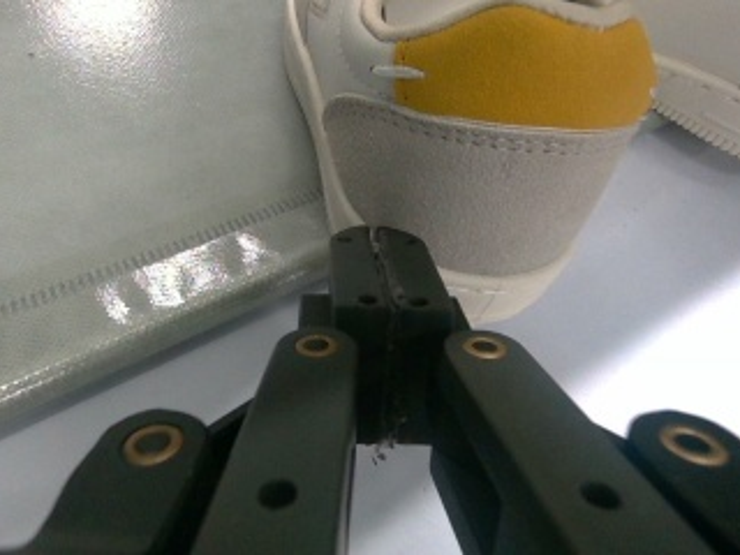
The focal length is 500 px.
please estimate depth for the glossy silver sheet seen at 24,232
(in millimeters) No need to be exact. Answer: 124
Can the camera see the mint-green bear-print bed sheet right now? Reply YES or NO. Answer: NO
